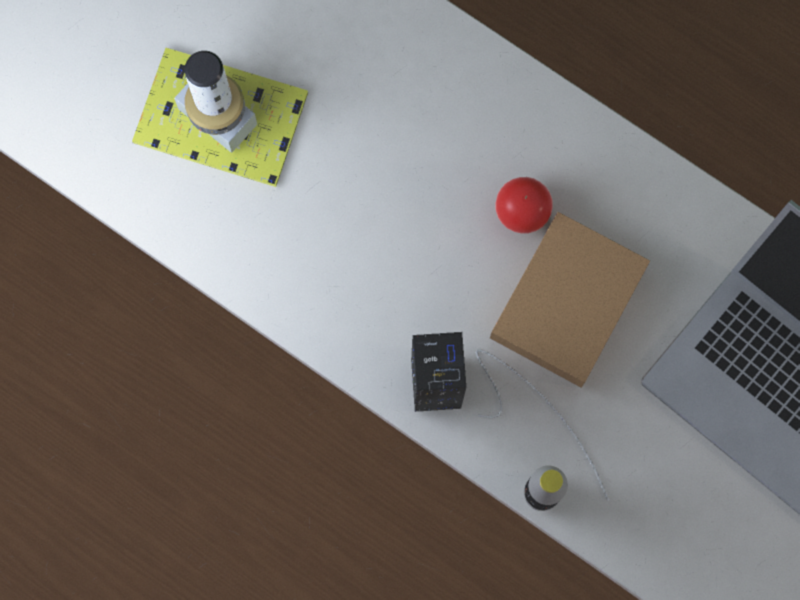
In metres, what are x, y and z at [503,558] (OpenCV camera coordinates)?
(0.190, 0.474, 3.275)

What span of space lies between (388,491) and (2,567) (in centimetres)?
72.0

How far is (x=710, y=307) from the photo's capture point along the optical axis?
2592 millimetres

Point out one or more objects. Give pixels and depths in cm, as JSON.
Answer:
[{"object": "box", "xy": [569, 299], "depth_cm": 255.5}, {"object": "can", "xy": [208, 82], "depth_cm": 242.6}]

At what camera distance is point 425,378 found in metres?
2.380

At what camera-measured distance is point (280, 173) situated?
2642mm

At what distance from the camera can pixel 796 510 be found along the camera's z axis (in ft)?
8.312

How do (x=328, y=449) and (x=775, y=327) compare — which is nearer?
(x=775, y=327)

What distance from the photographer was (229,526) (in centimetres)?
328.6

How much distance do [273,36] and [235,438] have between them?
917mm

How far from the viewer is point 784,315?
2589 millimetres

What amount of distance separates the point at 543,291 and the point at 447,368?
247 millimetres

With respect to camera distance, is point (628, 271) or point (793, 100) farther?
point (793, 100)

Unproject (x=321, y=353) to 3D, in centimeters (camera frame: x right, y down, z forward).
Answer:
(-11.4, 7.8, 258.8)

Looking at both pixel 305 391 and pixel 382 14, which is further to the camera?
pixel 305 391

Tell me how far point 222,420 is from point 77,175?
31.89 inches

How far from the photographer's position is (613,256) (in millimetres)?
2568

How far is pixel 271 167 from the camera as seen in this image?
8.642 feet
